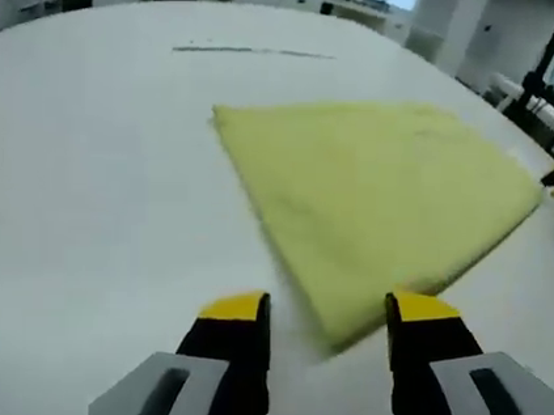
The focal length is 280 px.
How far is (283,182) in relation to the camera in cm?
19.3

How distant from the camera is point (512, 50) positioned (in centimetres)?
249.2

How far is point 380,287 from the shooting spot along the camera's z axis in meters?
0.145

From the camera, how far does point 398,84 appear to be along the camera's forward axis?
42.5cm

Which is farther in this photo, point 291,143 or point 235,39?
point 235,39

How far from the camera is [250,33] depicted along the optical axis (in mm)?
471

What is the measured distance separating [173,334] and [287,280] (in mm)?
69

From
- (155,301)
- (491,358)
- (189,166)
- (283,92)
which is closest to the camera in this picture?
(491,358)

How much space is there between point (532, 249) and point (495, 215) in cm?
6.2

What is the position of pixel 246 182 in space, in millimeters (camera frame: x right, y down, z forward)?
(-21, -17, 189)

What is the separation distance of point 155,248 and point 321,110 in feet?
0.699

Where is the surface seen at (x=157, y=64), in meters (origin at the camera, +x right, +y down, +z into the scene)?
(-0.167, -0.180, 0.310)

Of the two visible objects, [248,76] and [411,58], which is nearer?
[248,76]

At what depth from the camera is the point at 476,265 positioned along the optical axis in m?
0.174

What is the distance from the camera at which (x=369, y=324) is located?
132 mm

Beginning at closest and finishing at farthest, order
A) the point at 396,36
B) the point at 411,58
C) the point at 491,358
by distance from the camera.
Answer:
the point at 491,358 → the point at 411,58 → the point at 396,36

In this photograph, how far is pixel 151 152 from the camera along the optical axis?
0.641 feet

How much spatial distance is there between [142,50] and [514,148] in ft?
2.165

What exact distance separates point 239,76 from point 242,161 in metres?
0.171

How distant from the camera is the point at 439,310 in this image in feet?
0.281

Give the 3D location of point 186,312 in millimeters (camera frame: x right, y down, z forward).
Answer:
(-47, 53, 128)

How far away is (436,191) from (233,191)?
0.171 metres

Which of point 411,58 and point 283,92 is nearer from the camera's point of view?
point 283,92
